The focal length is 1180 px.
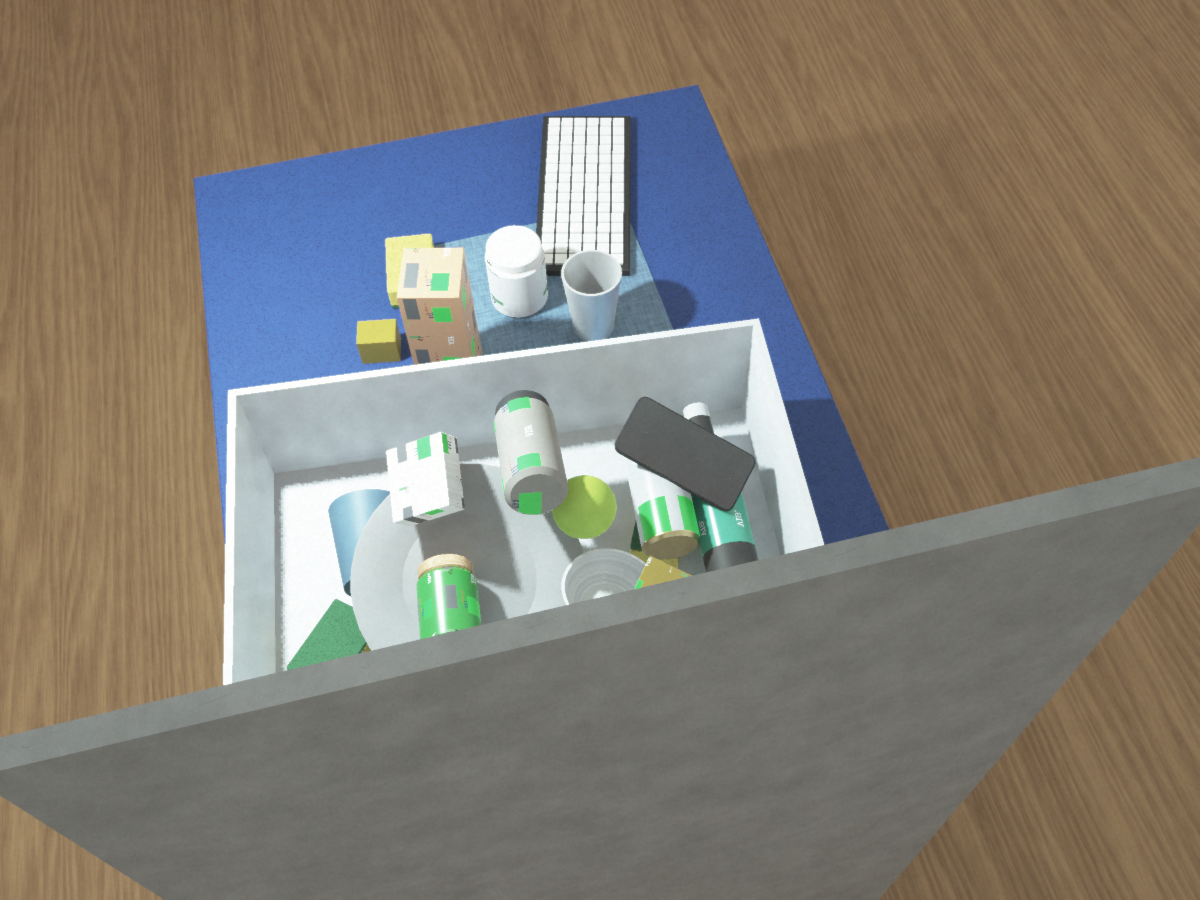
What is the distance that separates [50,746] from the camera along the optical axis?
2.213ft

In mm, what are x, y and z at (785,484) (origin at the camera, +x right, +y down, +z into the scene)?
(203, 38, 1292)

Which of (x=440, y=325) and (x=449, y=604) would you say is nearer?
(x=449, y=604)

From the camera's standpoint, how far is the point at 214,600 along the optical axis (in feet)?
7.128

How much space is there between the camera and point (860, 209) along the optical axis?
265.9cm

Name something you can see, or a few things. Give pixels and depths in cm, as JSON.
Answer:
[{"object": "keyboard", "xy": [584, 188], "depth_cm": 167.3}, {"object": "jar", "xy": [446, 595], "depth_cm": 121.5}]

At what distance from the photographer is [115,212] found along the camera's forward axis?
269.9 centimetres

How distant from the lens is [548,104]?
9.391 ft

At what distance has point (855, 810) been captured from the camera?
1280 millimetres

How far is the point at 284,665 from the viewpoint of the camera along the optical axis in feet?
4.300

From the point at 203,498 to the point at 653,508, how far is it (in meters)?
1.295

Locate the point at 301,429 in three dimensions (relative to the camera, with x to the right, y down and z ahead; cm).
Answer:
(-34.8, -2.4, 137.6)

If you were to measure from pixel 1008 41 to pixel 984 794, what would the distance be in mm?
1917

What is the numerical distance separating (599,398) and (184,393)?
4.332ft

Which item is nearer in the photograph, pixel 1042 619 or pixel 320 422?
pixel 1042 619

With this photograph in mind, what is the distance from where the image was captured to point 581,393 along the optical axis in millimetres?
1403

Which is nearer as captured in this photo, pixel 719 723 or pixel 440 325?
pixel 719 723

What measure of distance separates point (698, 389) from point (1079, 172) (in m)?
1.703
